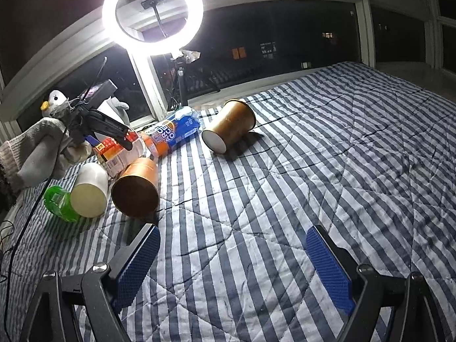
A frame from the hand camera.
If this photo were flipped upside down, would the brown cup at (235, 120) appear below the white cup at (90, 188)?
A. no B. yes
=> B.
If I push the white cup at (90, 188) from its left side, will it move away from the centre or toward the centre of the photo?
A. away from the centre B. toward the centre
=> B.
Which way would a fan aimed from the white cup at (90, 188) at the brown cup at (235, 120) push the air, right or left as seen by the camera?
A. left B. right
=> B.
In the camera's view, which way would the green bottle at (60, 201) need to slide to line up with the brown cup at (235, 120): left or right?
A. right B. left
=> A.
